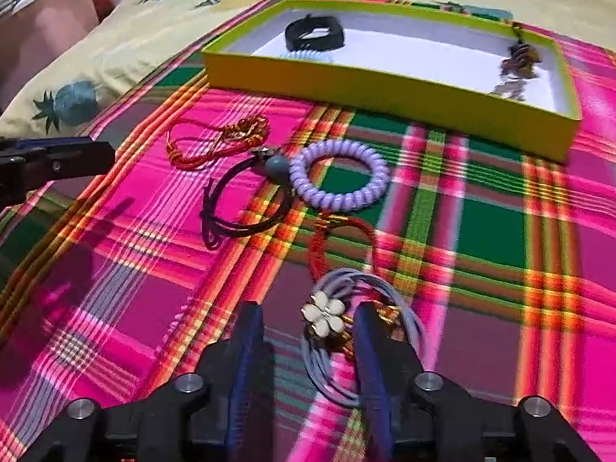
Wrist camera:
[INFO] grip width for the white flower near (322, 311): 14 millimeters
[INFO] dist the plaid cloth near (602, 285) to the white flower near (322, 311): 140 millimeters
